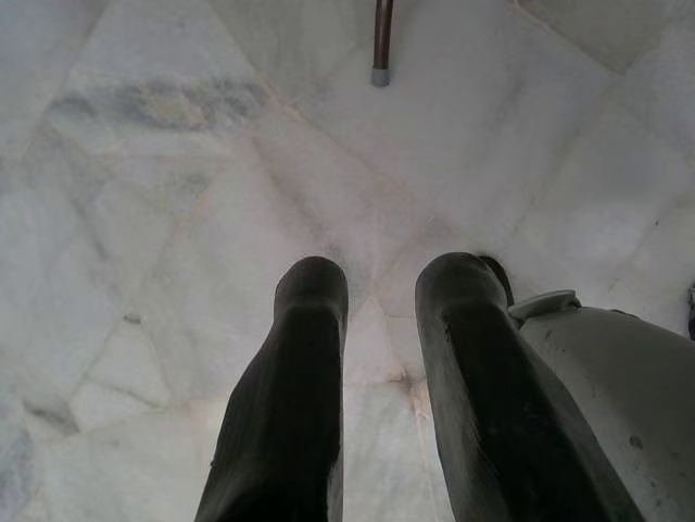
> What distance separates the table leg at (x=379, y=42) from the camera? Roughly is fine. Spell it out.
fifty-five centimetres
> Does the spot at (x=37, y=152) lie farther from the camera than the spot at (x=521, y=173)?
yes
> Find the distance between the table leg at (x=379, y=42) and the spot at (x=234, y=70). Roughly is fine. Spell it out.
twenty-three centimetres
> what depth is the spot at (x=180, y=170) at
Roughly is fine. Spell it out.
sixty-seven centimetres
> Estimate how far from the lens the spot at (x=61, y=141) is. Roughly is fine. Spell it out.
seventy-one centimetres
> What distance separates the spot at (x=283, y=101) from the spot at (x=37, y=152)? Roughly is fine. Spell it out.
forty-two centimetres
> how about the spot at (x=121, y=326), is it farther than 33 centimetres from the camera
yes
